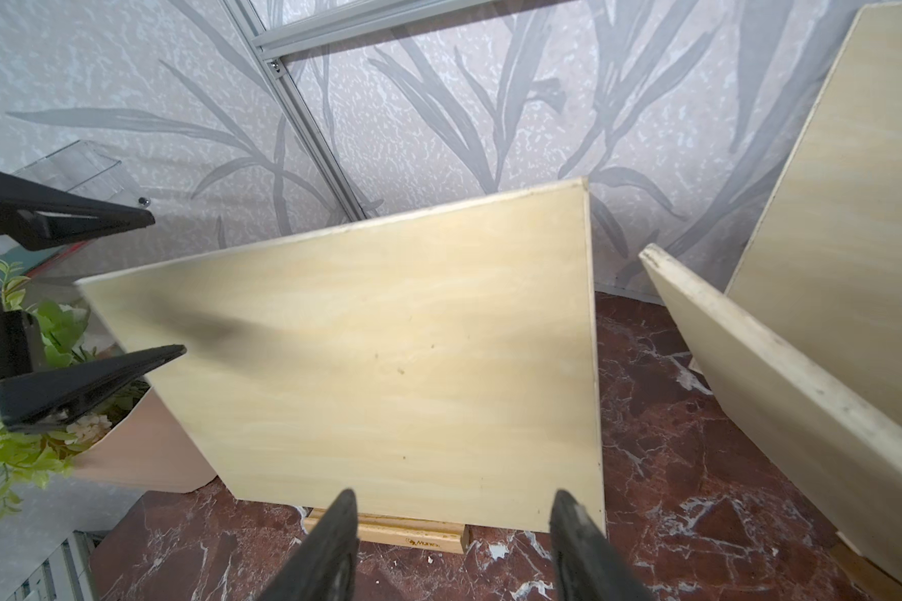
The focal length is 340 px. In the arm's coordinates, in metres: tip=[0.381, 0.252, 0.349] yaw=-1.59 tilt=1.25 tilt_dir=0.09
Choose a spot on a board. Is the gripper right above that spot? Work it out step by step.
Board: pixel (389, 363)
Where the gripper would land: below the picture
Offset right in the picture ≈ -0.072 m
Offset up in the picture ≈ 0.112 m
Picture right, in the arm's axes = (cos(yaw), sin(yaw)) = (cos(-1.59), sin(-1.59)) = (-0.019, -1.000)
Picture up, in the arm's axes = (-sin(yaw), cos(yaw)) = (1.000, -0.019)
Move = offset right × picture right + offset up × picture up = -0.072 × (-0.019, -1.000) + 0.112 × (1.000, -0.019) = (0.113, 0.070) m
Target = tip + move = (0.381, 0.252) + (0.113, 0.070) = (0.494, 0.322) m
Distance to move = √(0.113² + 0.070²) = 0.133 m
Lined up (within 0.02 m)? 0.133 ≥ 0.02, so no
